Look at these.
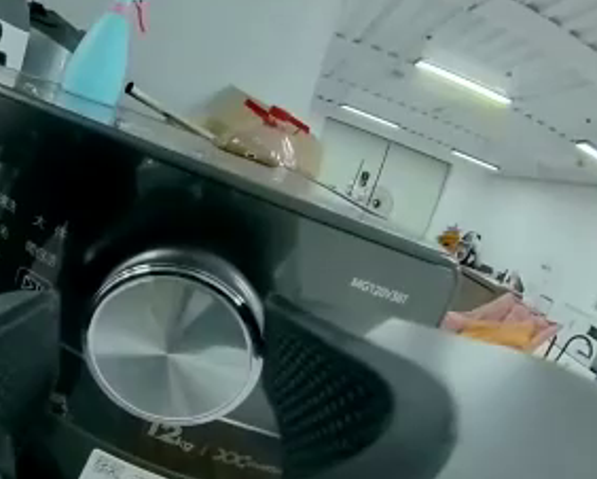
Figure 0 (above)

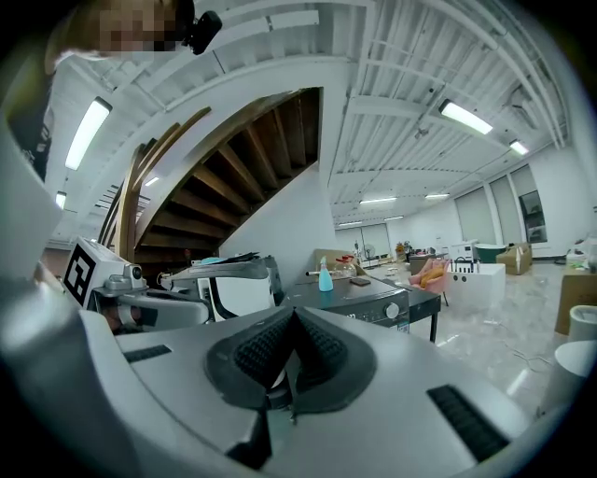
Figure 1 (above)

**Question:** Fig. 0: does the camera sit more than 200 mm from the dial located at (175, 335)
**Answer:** No.

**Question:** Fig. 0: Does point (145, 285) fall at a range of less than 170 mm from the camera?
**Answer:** Yes.

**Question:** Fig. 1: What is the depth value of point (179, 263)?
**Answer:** It's about 1528 mm away.

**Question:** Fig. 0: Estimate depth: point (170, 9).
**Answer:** About 1248 mm.

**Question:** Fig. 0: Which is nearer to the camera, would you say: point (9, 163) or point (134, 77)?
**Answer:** Should be point (9, 163).

